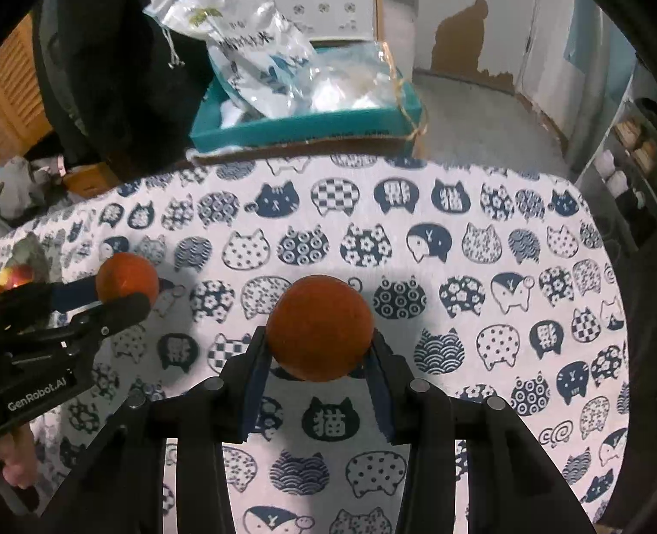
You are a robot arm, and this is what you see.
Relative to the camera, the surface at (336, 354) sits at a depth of 0.093 m.
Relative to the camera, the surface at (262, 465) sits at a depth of 0.144 m.
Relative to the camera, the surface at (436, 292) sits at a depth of 0.197 m.
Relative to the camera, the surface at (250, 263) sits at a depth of 0.214 m.
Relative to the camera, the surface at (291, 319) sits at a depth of 0.099 m.
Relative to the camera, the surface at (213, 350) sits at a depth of 0.185 m.
